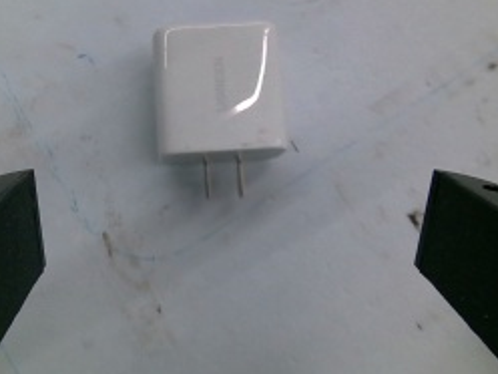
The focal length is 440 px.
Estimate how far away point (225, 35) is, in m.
0.156
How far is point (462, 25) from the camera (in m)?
0.188
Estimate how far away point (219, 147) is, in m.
0.151
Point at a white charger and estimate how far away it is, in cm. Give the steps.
Location: (219, 91)
Endpoints: (156, 114), (284, 106)
Apparent span = √((284 - 156)² + (114 - 106)²) = 128 px
Physical span ≈ 4.5 cm
Distance from the camera = focal length · physical span / apparent span = 440 · 4.5 / 128 = 15.5 cm
